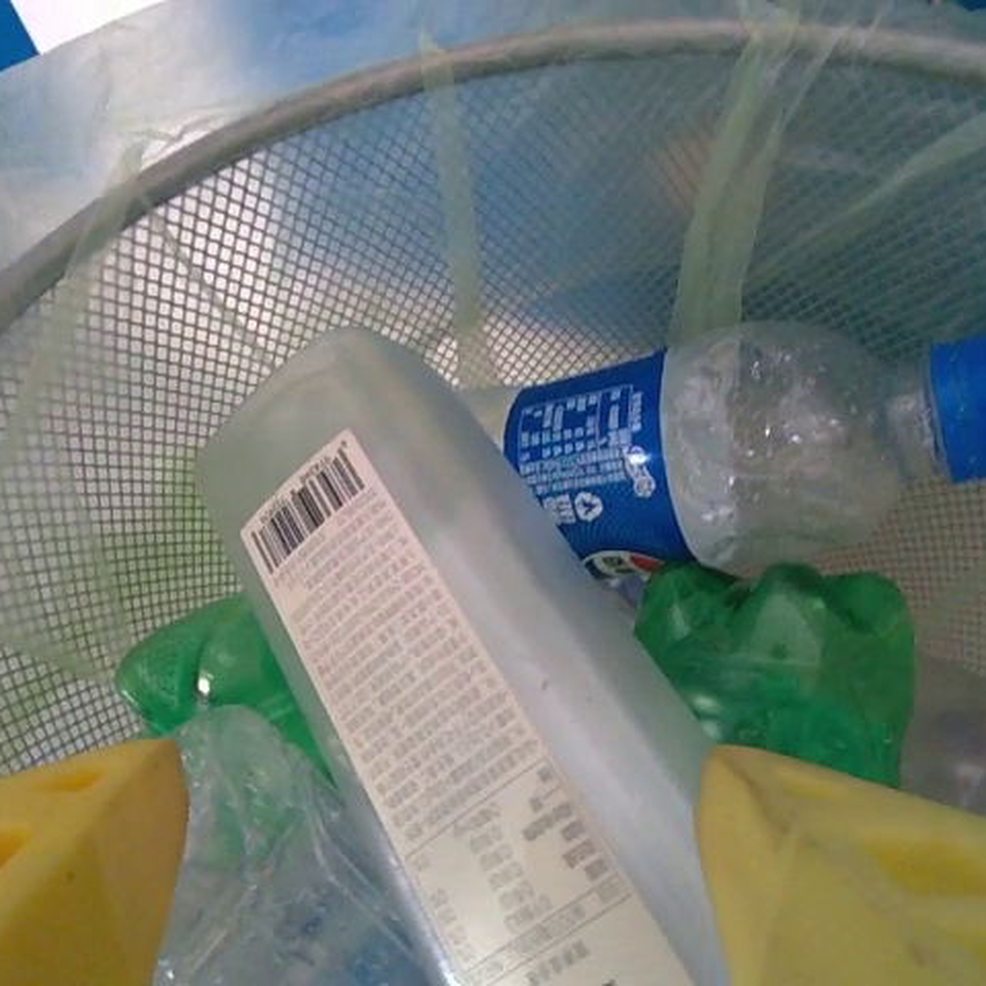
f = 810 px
If this picture were rotated 90 degrees clockwise, which of the green bottle @ [791, 662] or the blue-labelled bottle @ [750, 446] would be further left? the green bottle
Want the blue-labelled bottle @ [750, 446] farther from the image centre? Push it from which side, right or left? left
If you pan a magnifier downward starting at the photo's top edge, which of the blue-labelled bottle @ [750, 446] or the green bottle @ [791, 662] does it pass over first? the blue-labelled bottle
Does hugging the right side of the frame give less or more clearance from the blue-labelled bottle @ [750, 446] than hugging the left side? less
